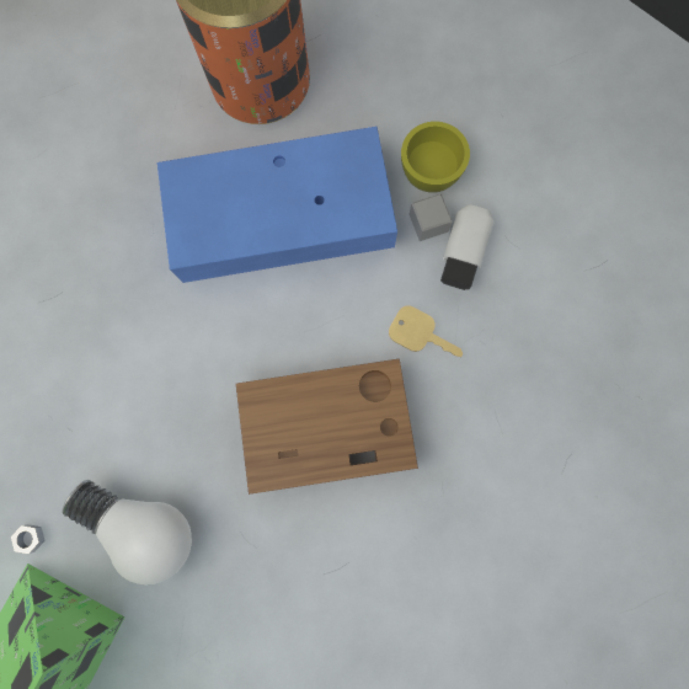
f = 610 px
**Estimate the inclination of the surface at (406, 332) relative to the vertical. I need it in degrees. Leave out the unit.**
90

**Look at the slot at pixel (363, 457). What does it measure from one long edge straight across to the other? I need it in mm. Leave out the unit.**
7

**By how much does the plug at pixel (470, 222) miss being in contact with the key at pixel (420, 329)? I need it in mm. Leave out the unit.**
25

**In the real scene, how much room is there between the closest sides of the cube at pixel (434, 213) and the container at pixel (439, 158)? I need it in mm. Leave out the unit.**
7

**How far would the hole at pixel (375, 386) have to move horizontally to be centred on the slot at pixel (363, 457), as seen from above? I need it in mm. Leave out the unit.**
45

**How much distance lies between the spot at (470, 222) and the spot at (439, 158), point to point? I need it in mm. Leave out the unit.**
58

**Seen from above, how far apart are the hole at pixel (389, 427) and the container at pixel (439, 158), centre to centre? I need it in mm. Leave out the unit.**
193

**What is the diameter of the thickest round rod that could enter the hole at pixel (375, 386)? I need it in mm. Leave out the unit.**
20

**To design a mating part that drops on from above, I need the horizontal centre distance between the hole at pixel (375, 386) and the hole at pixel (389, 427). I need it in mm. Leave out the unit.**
27

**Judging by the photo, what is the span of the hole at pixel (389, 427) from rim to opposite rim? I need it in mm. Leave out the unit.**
11

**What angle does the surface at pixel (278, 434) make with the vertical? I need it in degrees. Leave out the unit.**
90

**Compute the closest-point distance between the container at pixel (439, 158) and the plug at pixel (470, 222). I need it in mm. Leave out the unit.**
18

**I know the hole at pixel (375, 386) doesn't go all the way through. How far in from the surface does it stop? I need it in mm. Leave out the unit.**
8

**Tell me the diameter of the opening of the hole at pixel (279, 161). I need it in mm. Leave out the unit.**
9

